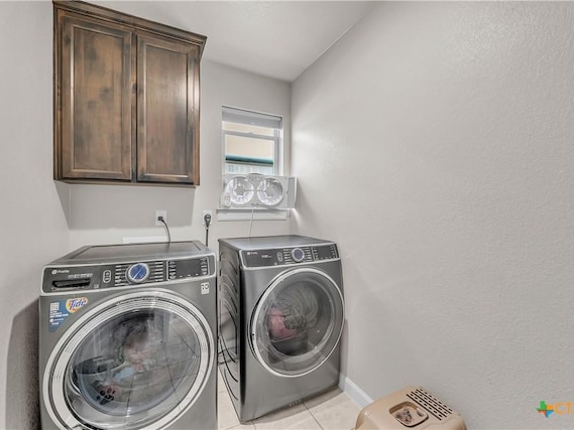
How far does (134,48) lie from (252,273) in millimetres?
1655

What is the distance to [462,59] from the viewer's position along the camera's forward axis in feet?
3.68

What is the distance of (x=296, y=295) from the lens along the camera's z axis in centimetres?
172

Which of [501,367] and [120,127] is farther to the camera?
[120,127]

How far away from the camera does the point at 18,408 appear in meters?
1.18

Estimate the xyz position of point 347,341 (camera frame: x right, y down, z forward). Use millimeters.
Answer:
(450, 933, 1846)

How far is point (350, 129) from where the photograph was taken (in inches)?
71.7

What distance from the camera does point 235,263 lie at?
163 cm

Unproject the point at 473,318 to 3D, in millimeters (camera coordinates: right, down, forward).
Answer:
(820, 456, 1074)

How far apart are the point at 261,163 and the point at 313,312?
156 centimetres

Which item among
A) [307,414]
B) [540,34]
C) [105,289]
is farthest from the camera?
[307,414]

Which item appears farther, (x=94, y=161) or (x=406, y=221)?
(x=94, y=161)

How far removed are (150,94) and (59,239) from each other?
1099mm

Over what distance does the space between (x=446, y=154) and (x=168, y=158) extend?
1.72 m

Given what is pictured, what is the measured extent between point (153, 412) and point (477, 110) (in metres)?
2.08

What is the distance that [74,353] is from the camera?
1158mm

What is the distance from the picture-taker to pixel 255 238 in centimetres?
227

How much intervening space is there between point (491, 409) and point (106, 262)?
71.0 inches

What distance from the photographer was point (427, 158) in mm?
1278

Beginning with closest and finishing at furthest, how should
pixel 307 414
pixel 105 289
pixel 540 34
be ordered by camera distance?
pixel 540 34, pixel 105 289, pixel 307 414

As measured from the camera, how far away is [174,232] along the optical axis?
2.18m

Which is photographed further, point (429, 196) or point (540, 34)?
point (429, 196)

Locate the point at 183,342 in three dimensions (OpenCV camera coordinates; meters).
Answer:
(-0.53, 0.67, 1.35)
